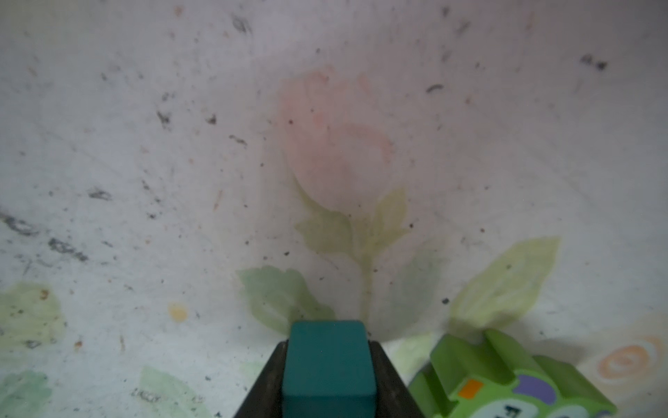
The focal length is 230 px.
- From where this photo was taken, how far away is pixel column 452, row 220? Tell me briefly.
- About 0.084 m from the camera.
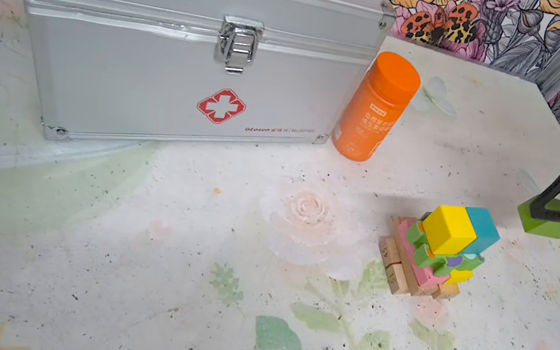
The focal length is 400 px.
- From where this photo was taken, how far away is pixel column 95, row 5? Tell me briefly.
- About 0.283 m from the camera.
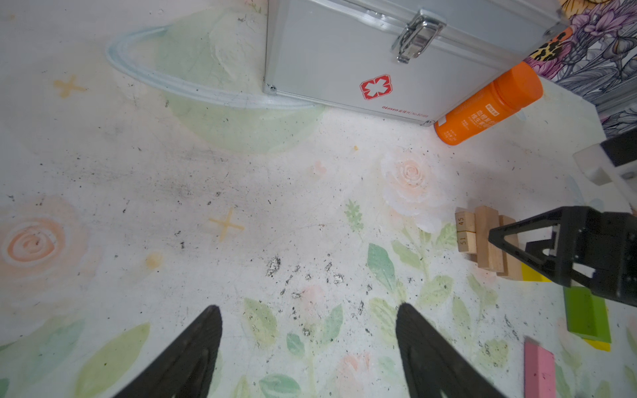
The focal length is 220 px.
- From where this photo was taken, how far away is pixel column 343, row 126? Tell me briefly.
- About 0.293 m from the camera.
